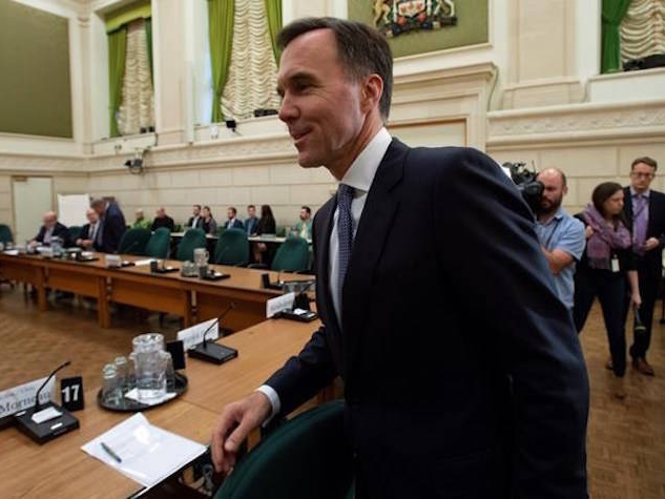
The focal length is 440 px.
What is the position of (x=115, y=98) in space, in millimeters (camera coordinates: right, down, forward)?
(-5560, -3867, 11365)

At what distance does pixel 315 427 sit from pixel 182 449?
53cm

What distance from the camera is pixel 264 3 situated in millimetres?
8954

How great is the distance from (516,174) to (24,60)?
475 inches

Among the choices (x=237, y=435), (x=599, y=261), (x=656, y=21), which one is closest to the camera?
(x=237, y=435)

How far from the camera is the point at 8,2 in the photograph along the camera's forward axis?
10.1 m

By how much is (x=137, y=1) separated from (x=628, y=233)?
38.5 ft

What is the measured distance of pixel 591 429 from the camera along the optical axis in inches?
99.6

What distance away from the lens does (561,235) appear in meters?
2.42

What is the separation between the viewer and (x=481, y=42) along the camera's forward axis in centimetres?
668

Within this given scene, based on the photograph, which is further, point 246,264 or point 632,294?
point 246,264

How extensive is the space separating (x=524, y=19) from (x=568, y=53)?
31.6 inches

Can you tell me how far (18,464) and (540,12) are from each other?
727 cm

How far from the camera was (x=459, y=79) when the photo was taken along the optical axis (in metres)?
6.50

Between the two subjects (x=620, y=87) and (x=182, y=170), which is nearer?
(x=620, y=87)

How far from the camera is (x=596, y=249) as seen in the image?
9.48 feet

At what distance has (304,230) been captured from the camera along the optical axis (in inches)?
297

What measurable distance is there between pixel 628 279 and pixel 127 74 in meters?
11.8

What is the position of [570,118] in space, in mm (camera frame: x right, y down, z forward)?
(3181, -1752, 5926)

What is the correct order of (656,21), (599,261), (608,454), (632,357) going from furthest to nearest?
(656,21) → (632,357) → (599,261) → (608,454)

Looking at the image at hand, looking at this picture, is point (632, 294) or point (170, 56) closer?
point (632, 294)

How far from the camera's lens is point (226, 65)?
950 cm

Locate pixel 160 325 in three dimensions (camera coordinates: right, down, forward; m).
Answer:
(-1.90, 0.83, 4.90)
